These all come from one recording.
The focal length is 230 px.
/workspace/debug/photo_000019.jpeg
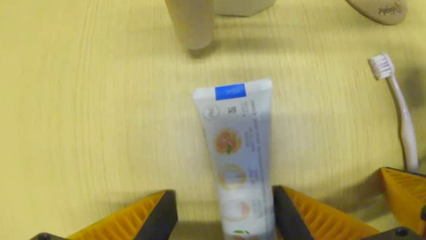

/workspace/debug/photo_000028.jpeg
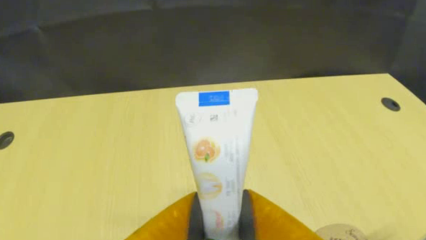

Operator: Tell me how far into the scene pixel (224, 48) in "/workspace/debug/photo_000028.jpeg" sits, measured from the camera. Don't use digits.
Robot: Nineteen inches.
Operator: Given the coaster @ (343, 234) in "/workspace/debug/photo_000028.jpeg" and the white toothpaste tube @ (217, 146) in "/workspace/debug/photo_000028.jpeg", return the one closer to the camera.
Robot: The white toothpaste tube.
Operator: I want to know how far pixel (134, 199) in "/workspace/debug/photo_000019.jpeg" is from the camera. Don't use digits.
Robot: Six inches.
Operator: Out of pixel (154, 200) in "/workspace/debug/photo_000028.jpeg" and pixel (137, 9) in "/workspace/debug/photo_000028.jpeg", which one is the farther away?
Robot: Pixel (137, 9) in "/workspace/debug/photo_000028.jpeg".
